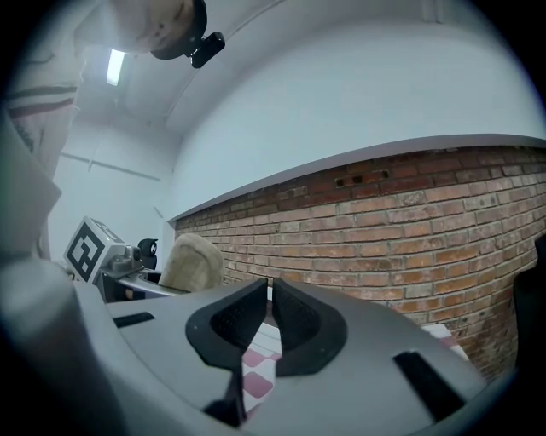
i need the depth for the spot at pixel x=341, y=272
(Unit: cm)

About 46.5 centimetres from the camera.

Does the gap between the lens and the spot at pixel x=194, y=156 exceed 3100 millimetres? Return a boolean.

false

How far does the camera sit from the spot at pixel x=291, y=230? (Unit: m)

About 0.630 metres.

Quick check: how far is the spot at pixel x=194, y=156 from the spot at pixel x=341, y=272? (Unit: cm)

~170.9 centimetres

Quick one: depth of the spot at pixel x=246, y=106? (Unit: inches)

32.1 inches.

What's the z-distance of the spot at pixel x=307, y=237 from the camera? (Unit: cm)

Its depth is about 57.6 centimetres.

